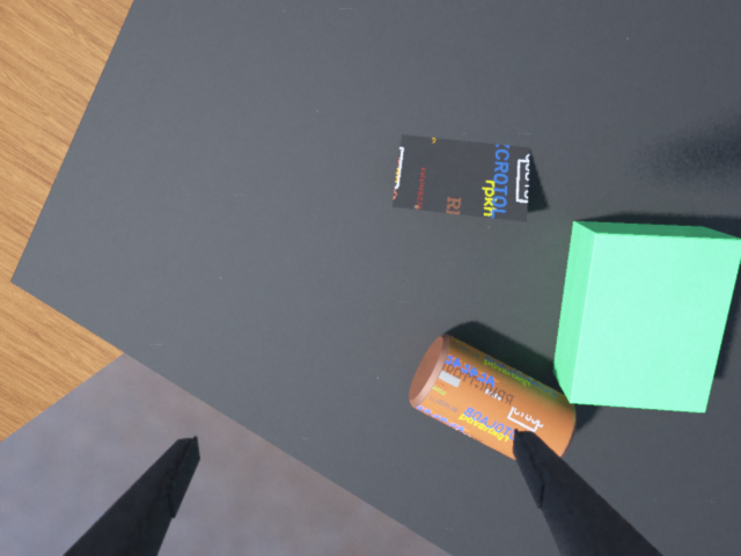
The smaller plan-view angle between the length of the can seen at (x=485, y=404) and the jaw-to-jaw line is 27°.
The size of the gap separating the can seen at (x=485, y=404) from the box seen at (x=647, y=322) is 5 millimeters.
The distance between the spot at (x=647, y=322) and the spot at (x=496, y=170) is 157 millimeters.
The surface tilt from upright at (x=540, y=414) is 52°.
